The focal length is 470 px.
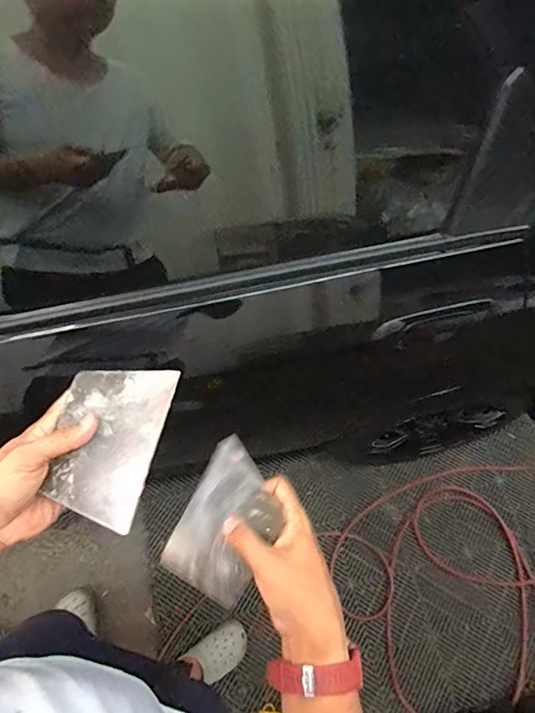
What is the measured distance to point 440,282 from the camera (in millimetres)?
1257

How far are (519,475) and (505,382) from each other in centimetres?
49.9

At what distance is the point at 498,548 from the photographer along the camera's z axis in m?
1.48

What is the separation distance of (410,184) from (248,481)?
1292mm

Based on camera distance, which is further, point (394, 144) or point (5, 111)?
point (394, 144)

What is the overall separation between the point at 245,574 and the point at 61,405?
0.767 ft

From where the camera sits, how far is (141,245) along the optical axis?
107.8 centimetres

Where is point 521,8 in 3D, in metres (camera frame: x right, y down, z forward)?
(0.587, -0.794, 1.175)

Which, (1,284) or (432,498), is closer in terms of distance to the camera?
(1,284)

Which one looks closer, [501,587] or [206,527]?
[206,527]

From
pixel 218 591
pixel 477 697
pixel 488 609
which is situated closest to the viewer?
pixel 218 591

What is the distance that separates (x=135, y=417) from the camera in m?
0.42

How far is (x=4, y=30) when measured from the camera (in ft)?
2.87

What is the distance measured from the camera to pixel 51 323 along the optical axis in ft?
2.28

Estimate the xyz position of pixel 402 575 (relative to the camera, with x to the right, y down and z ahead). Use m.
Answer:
(0.435, 0.709, 1.436)

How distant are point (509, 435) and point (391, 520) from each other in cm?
53.4

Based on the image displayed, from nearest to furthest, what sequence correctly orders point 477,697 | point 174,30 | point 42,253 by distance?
point 42,253 < point 477,697 < point 174,30

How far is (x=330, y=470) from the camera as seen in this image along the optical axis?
153.9 cm

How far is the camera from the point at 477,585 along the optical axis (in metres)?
1.43

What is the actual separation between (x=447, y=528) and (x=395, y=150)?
47.41 inches

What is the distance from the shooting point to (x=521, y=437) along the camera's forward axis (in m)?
1.62

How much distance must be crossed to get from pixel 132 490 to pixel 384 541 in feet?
4.21

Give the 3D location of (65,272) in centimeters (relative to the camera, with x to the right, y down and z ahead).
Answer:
(-41.7, -16.7, 100.3)
